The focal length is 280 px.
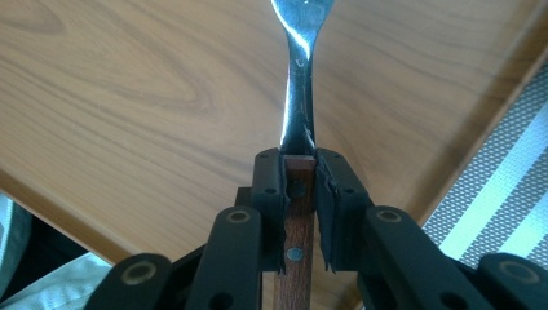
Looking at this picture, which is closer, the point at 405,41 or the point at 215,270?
the point at 215,270

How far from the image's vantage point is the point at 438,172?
13.5 cm

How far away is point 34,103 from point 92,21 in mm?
71

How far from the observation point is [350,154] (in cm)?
14.3

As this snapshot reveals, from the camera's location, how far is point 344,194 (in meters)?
0.074

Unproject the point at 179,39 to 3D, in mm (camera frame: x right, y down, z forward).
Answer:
(-52, -63, 153)

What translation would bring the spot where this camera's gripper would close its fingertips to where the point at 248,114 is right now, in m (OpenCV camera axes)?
(-0.022, -0.028, 0.039)

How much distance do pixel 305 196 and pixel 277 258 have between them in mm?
24

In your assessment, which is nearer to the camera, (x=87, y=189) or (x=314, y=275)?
(x=314, y=275)

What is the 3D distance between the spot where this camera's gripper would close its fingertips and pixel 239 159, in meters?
0.053

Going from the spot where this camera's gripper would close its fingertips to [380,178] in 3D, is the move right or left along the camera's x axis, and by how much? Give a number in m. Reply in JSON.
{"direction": "right", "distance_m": 0.045}

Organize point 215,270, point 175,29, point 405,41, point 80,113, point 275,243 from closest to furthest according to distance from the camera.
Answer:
point 215,270 < point 275,243 < point 405,41 < point 175,29 < point 80,113

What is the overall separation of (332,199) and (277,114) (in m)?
0.079

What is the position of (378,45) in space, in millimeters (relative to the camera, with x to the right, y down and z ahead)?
(49, -51, 131)

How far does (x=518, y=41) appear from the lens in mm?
118

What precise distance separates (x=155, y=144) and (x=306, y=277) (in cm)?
11.9

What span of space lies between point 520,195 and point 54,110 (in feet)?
0.873

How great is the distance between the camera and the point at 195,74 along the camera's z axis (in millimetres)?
154

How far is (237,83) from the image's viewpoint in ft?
0.492

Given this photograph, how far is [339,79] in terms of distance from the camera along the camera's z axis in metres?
0.138

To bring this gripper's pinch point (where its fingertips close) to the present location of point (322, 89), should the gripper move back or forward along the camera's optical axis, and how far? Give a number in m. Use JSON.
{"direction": "forward", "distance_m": 0.028}

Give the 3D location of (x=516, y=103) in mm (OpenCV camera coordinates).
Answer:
(108, -23, 124)

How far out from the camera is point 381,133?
0.138 m

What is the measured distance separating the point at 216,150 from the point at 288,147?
7.3 centimetres

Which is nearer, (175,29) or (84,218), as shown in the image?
(175,29)

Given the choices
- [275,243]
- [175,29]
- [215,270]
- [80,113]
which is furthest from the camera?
[80,113]

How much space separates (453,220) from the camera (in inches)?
5.47
